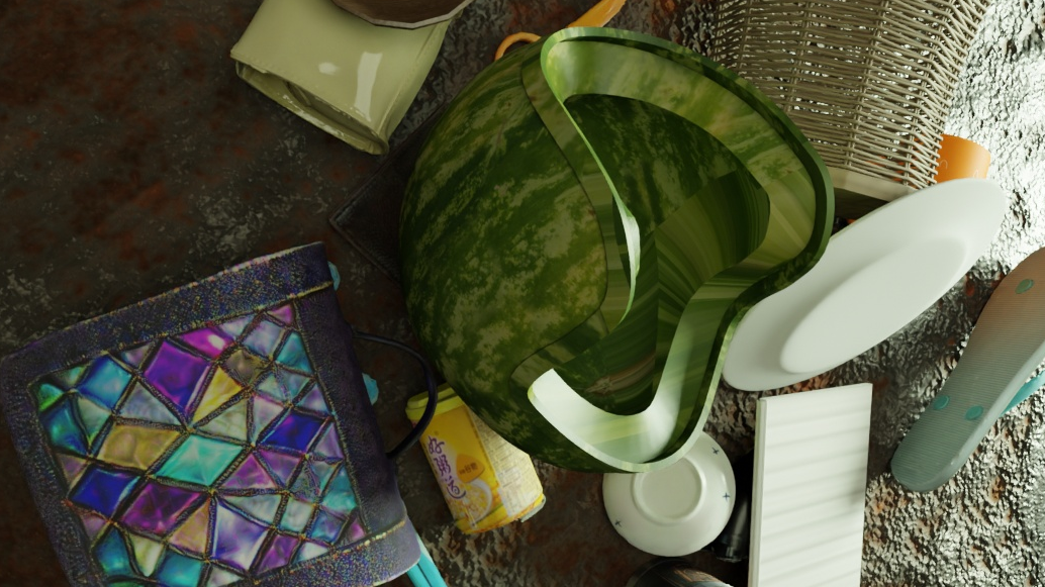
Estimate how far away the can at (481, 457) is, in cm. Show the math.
Edge pixels: (445, 386), (506, 524)
Physical size ≈ 10.7 cm
Size in the image = √((506 - 445)² + (524 - 386)²) = 151 px
Focal length ≈ 930 px
Depth = focal length · physical size / size in the image = 930 · 10.7 / 151 = 65.9 cm
